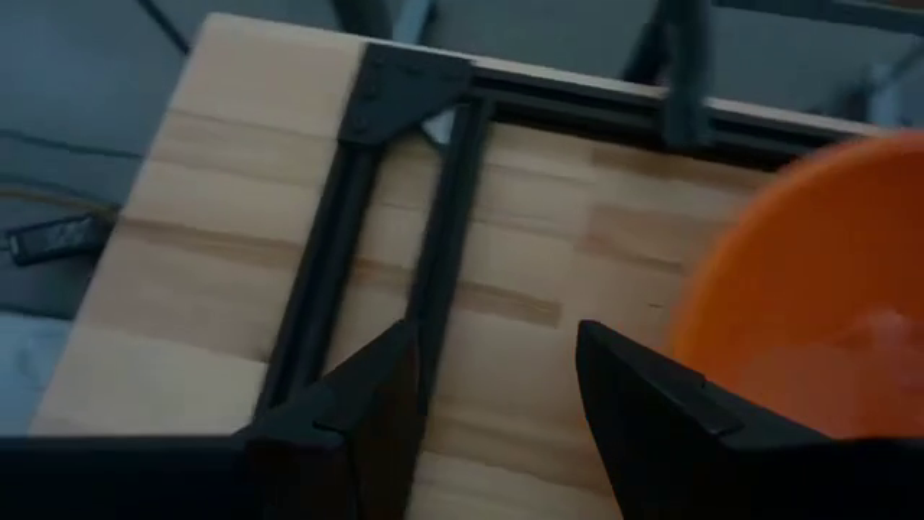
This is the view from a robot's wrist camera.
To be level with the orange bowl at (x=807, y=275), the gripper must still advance 80 millimeters.
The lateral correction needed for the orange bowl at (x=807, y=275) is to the right.
